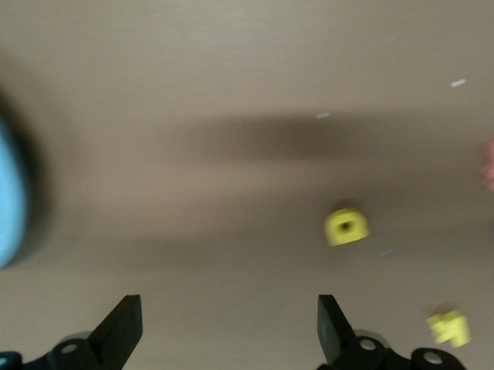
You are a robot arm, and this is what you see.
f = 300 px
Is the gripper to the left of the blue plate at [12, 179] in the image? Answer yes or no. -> no
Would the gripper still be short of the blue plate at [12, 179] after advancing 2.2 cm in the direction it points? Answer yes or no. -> yes
